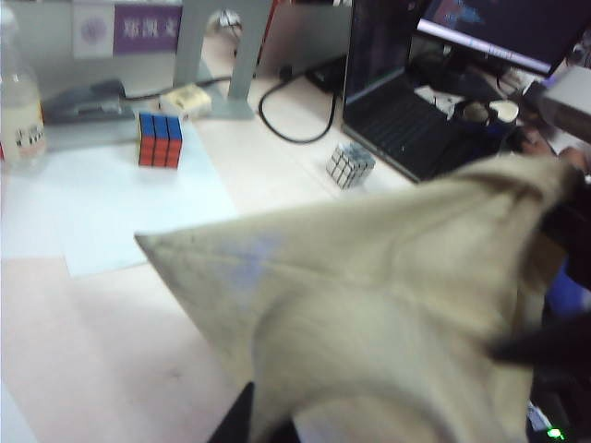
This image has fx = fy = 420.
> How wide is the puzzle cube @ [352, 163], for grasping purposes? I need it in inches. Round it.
3
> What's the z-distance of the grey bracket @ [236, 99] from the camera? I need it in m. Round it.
0.85
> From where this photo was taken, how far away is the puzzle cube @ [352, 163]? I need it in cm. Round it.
76
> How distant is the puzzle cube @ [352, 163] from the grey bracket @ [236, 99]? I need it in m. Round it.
0.28
